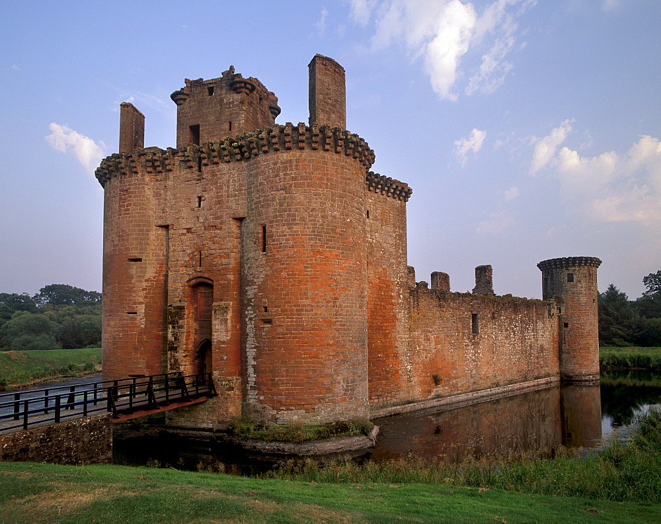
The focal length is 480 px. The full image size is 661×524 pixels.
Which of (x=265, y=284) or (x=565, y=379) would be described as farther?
(x=565, y=379)

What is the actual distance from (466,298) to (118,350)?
53.6 ft

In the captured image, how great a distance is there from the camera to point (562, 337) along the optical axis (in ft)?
109

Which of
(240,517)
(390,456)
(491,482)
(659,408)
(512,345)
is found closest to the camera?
(240,517)

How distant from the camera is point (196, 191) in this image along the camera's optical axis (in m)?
16.9

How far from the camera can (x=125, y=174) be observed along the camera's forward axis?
56.8 ft

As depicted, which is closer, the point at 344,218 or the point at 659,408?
the point at 344,218

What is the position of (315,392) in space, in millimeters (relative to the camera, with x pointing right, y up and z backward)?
(-433, -3777, -13977)

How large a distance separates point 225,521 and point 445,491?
437 centimetres

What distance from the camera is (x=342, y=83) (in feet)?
53.7

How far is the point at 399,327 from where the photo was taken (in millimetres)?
20328

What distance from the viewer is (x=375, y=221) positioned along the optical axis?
19938 mm

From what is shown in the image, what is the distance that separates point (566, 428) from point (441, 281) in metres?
9.12

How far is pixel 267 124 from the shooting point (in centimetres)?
1934

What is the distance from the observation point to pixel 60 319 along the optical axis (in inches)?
2480

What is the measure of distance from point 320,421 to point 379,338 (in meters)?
5.96

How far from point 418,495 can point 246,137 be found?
38.1 ft

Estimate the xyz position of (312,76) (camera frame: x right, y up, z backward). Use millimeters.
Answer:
(-603, 6155, -15953)

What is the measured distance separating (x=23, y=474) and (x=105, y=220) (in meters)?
11.9

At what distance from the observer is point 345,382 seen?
14.5m

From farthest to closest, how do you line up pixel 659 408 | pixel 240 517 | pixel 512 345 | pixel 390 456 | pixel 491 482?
pixel 512 345
pixel 659 408
pixel 390 456
pixel 491 482
pixel 240 517

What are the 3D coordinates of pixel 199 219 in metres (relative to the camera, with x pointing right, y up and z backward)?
(-4.52, 1.45, -16.62)

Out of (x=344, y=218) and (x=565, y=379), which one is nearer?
(x=344, y=218)
